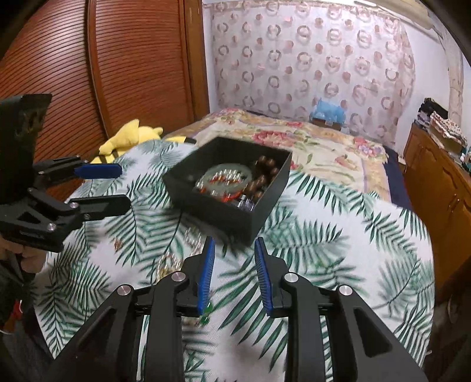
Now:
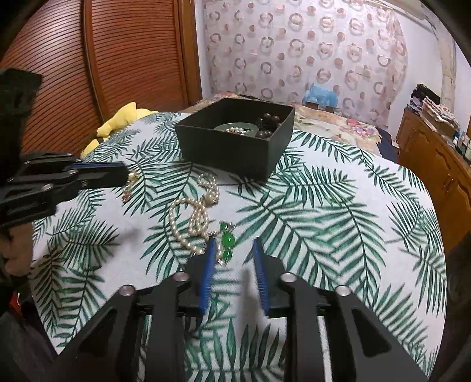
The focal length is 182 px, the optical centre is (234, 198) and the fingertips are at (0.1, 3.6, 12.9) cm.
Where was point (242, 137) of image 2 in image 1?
[226, 203]
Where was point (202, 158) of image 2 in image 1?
[190, 211]
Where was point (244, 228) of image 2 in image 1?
[223, 294]
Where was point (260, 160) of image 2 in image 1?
[244, 225]
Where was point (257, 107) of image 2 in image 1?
[251, 148]
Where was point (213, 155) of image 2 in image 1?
[200, 210]
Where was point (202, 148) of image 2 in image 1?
[190, 201]
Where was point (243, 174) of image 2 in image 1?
[229, 232]
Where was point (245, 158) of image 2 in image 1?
[230, 220]
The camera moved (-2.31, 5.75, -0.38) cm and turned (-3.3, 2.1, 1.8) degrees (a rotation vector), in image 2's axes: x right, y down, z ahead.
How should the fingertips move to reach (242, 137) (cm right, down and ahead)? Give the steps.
Match in image 1: (226, 203)
Lens distortion: small
Corrected for the turn = (226, 203) rotated by (3.3, -2.1, -1.8) degrees = (219, 193)
Shift in y = 193 - 137 = 56 px
Pixels from centre = 193 - 198 = -5 px
Depth = (focal length × move down - pixels from centre × move ahead) / shift = (182 × 5.75 - (-5) × (-0.38)) / 56 = (1046.5 - 1.9) / 56 = 1044.6 / 56 = 18.7 cm
Right of the camera ≈ 0.8 cm
Down from the camera ≈ -6.5 cm
From the fingertips = (right, down, depth) - fingertips = (0.8, -6.5, 18.7) - (0.1, 3.6, 12.9) = (0.7, -10.1, 5.8) cm
Is that point where the fingertips would close? no
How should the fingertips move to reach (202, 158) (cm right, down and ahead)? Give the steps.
Match in image 1: (190, 211)
Lens distortion: small
Corrected for the turn = (190, 211) rotated by (3.3, -2.1, -1.8) degrees = (183, 202)
Shift in y = 202 - 158 = 44 px
Pixels from centre = 202 - 198 = 4 px
Depth = (focal length × move down - pixels from centre × move ahead) / shift = (182 × 5.75 - 4 × (-0.38)) / 44 = (1046.5 - (-1.52)) / 44 = 1048.02 / 44 = 23.8 cm
Right of the camera = (x - centre x) × depth / focal length = (202 - 234) × 23.8 / 182 = -4.2 cm
Down from the camera = (y - centre y) × depth / focal length = (158 - 198) × 23.8 / 182 = -5.2 cm
From the fingertips = (right, down, depth) - fingertips = (-4.2, -5.2, 23.8) - (0.1, 3.6, 12.9) = (-4.3, -8.8, 10.9) cm
Is that point where the fingertips would close? no
